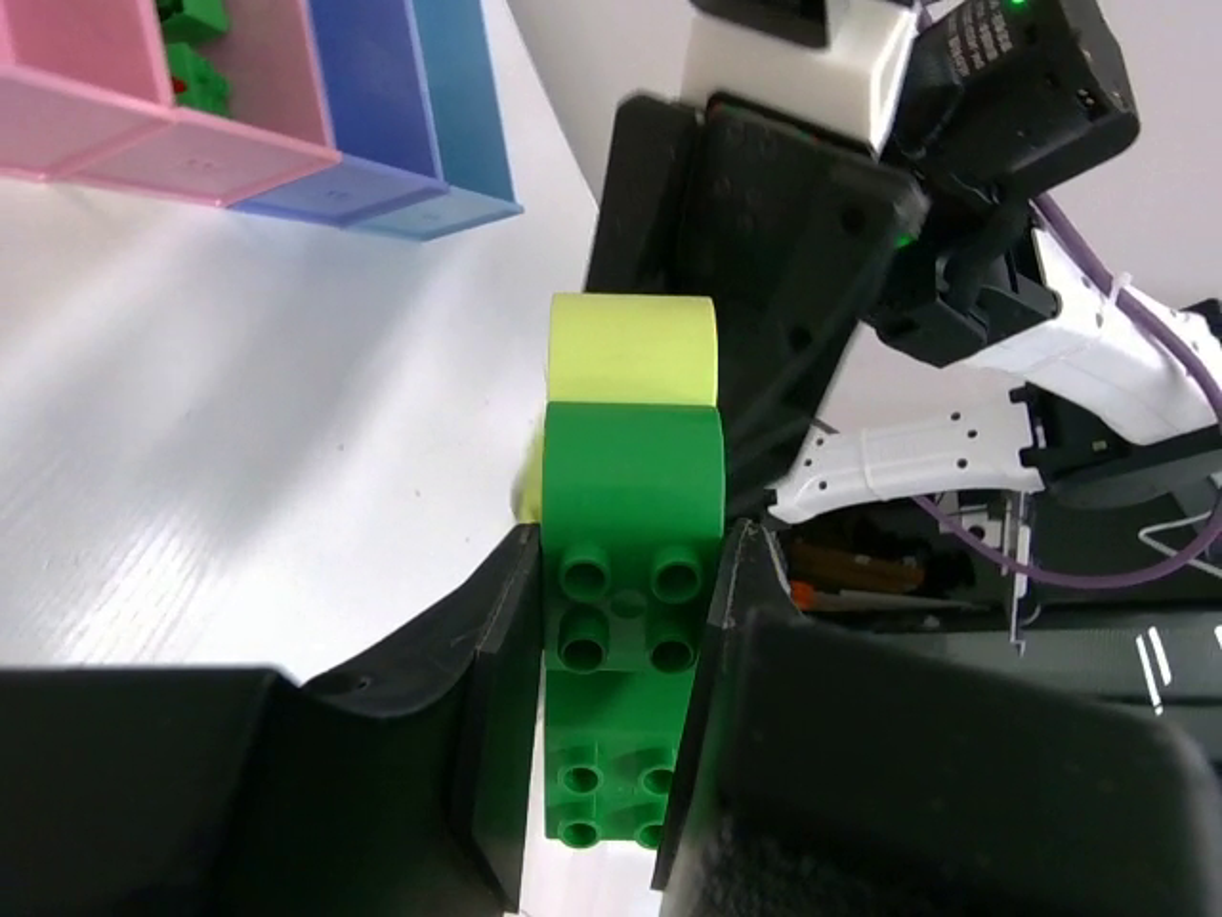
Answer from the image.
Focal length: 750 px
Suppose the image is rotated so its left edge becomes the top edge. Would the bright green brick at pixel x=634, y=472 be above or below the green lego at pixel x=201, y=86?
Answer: below
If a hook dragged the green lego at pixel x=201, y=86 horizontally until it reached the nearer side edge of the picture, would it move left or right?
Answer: left
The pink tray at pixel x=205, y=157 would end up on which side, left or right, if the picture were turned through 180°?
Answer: right
